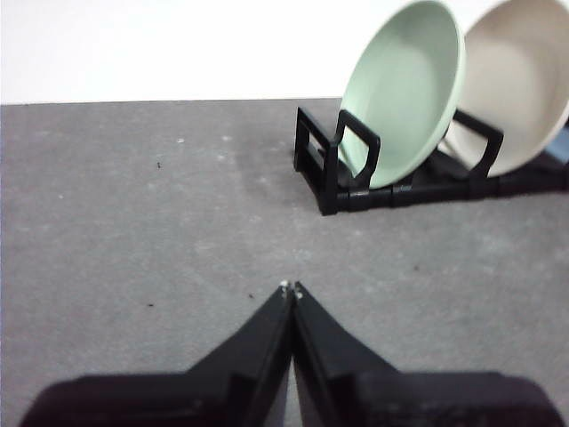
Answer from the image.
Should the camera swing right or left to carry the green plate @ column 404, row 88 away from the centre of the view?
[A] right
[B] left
[B]
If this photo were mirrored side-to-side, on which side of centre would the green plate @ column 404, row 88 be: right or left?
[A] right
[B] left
[B]
